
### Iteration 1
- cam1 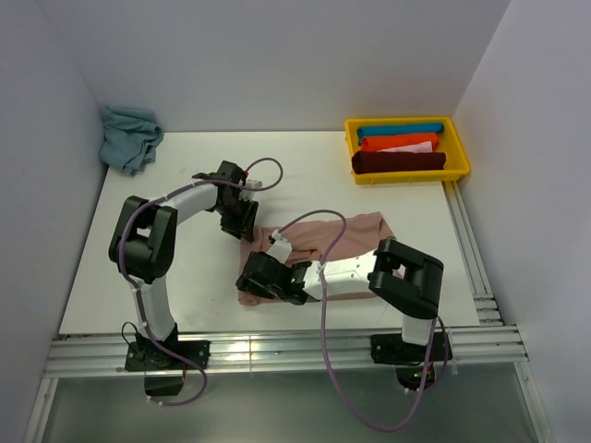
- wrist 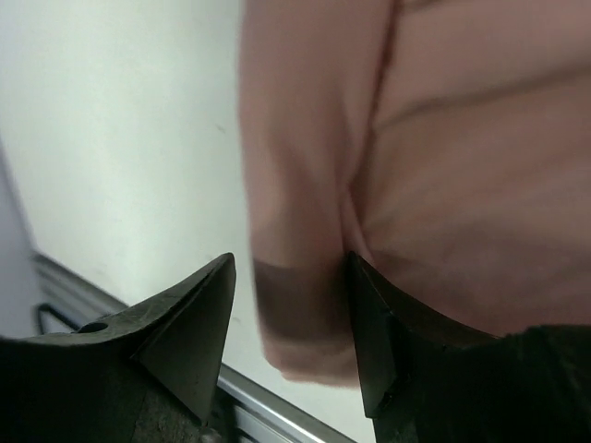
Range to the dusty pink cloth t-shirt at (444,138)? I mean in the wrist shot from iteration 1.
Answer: Depth: 0.114 metres.

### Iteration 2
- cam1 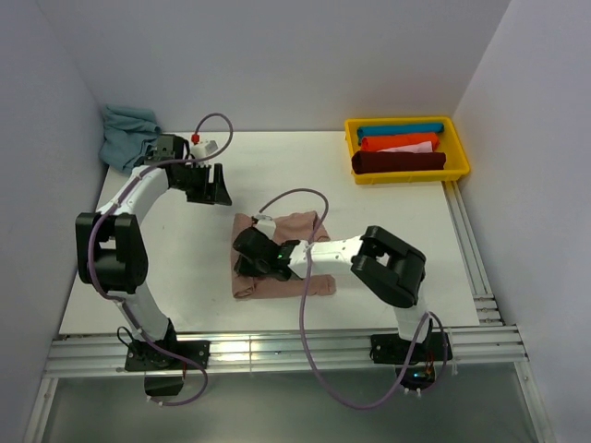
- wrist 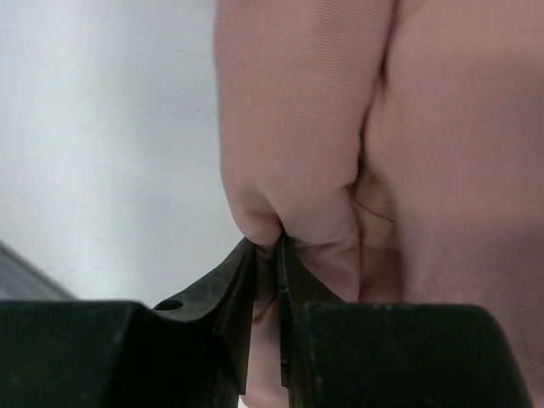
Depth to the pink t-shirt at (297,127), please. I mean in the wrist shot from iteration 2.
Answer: Estimated at 0.115 metres.
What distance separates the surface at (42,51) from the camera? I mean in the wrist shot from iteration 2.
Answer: That's 0.238 metres.
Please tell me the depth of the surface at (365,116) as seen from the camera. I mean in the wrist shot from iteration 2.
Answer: Around 0.121 metres.
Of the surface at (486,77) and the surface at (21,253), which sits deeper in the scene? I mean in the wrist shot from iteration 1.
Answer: The more distant is the surface at (21,253).
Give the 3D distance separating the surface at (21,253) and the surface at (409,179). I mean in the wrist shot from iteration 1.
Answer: About 0.549 metres, straight-line.
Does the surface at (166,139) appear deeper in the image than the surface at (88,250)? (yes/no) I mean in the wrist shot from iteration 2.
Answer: No.
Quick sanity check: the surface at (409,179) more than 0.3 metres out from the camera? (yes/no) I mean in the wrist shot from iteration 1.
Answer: No.
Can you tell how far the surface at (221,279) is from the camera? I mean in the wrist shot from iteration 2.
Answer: That's 0.094 metres.
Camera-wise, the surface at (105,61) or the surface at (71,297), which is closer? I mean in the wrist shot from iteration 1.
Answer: The surface at (105,61), it seems.
